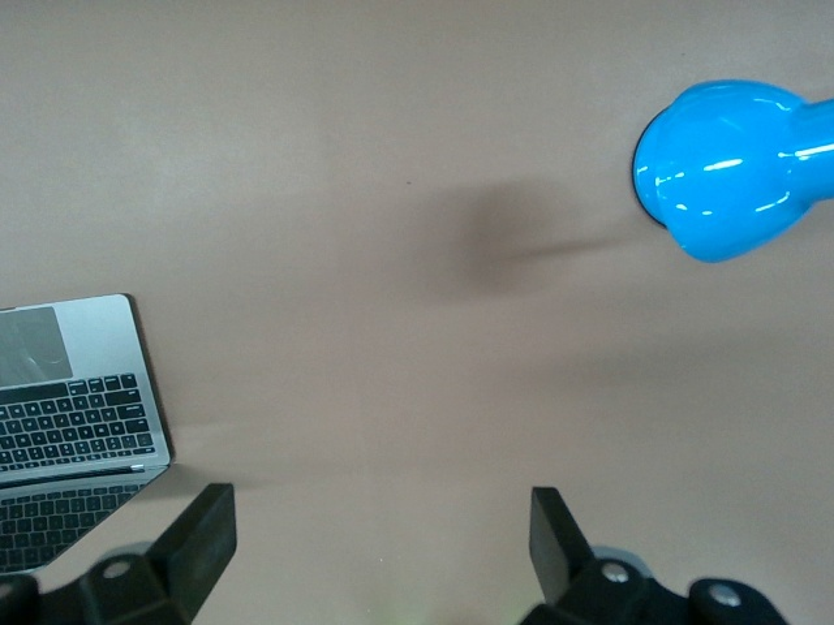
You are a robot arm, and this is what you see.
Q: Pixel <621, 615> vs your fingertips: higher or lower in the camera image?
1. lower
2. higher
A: 1
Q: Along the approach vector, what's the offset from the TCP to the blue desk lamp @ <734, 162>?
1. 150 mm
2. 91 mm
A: 1
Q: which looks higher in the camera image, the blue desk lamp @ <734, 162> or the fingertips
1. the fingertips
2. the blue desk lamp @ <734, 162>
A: 2
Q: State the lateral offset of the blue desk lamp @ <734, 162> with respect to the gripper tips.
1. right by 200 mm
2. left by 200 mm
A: 1
